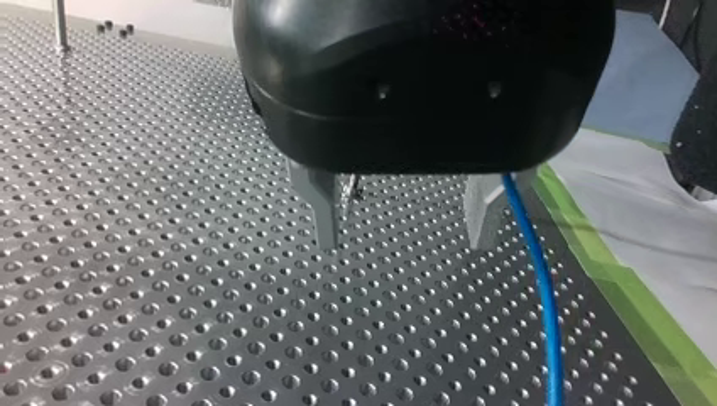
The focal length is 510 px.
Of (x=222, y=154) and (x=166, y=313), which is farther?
(x=222, y=154)

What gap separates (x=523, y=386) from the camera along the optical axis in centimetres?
29.5

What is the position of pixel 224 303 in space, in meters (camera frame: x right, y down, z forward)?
(-0.081, 0.049, 0.298)

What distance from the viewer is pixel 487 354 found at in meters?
0.311

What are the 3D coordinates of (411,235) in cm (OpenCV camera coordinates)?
(3.8, 1.4, 41.1)

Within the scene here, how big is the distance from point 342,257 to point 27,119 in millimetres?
304

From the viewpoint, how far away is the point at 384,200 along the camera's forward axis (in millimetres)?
455

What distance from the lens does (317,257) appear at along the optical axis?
0.361m

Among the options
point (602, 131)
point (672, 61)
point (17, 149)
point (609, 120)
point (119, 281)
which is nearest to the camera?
point (119, 281)

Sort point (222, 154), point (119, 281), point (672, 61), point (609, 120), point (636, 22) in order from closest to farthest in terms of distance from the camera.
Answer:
point (119, 281) → point (222, 154) → point (609, 120) → point (672, 61) → point (636, 22)

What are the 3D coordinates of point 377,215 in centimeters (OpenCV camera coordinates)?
(1.1, -0.3, 42.9)

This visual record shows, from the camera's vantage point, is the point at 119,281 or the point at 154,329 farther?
the point at 119,281

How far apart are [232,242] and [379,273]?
0.104 m

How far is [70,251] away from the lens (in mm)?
312

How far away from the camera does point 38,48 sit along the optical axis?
1.944 ft

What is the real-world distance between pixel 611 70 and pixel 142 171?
972 mm

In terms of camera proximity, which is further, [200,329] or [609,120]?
[609,120]

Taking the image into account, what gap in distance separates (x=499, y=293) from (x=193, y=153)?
0.285 metres

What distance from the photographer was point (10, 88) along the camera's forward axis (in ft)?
1.589

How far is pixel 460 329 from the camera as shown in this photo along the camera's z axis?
326mm

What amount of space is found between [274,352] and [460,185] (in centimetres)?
30.1

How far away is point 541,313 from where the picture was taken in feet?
1.178

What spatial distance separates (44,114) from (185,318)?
289 mm
